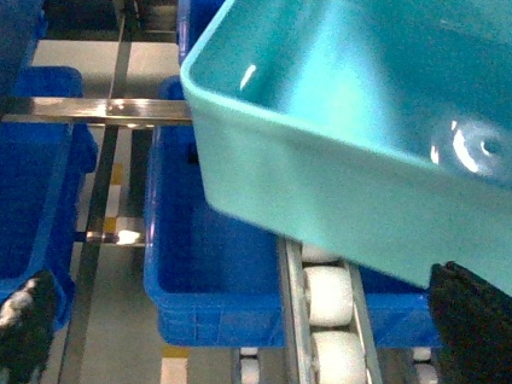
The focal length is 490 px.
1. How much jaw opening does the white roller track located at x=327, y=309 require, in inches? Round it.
1 in.
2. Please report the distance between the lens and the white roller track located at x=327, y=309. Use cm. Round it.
25 cm.
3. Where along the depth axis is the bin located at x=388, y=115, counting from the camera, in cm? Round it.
35 cm.
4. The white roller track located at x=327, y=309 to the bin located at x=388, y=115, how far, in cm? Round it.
17 cm.
